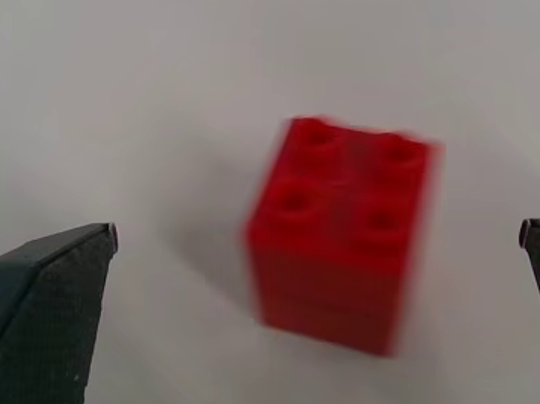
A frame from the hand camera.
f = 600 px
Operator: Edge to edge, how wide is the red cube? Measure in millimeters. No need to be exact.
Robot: About 31 millimetres.
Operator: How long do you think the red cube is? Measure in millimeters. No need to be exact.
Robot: About 47 millimetres.
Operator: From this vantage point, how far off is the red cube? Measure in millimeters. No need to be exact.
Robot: About 111 millimetres.
